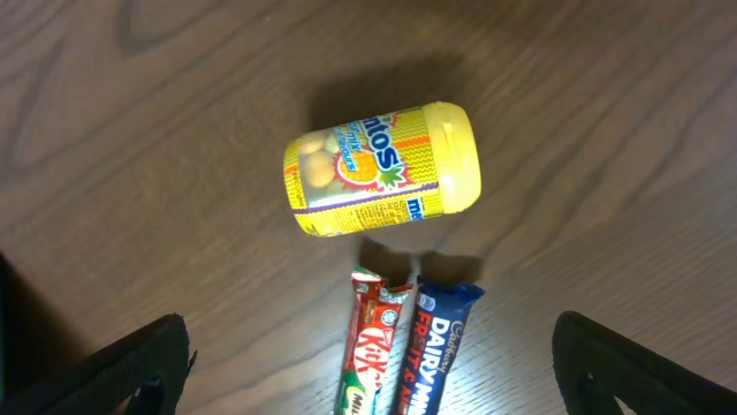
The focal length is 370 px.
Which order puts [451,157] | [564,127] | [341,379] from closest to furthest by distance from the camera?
[451,157]
[564,127]
[341,379]

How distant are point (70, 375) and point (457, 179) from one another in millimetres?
148

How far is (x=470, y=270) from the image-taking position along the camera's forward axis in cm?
22.9

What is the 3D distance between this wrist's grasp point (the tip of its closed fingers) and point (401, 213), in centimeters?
9.3

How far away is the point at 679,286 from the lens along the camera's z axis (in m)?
0.214

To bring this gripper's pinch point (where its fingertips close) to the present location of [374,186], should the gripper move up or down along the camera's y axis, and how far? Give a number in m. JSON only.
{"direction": "up", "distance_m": 0.044}

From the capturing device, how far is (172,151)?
245mm

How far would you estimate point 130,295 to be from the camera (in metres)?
0.264

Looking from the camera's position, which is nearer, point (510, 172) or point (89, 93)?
point (510, 172)

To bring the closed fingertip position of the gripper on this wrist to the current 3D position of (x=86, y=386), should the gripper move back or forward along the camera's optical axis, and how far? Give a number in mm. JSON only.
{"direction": "back", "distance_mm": 32}

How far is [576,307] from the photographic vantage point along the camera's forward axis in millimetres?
223

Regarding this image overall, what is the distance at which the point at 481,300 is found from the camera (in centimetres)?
23.1

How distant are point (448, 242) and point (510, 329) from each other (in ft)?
0.219

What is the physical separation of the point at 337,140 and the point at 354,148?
1.0 cm

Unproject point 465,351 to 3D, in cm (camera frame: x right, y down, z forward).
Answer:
(6.4, 9.2, 23.7)

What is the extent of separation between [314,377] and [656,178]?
0.243 m

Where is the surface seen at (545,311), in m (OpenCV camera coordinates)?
(0.110, 0.064, 0.226)

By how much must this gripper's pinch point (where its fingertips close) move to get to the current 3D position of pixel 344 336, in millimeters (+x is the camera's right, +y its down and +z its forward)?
(-13, 51, 151)

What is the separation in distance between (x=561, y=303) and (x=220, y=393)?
0.239m

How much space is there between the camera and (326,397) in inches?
10.03

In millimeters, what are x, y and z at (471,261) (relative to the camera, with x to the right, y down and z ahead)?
(65, 34, 228)

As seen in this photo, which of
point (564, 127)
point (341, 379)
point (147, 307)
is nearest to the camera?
point (564, 127)

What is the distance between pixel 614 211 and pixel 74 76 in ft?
1.150

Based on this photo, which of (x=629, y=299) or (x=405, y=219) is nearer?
(x=405, y=219)

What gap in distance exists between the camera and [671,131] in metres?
0.203

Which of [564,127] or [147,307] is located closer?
[564,127]

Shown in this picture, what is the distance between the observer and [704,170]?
20.3 cm
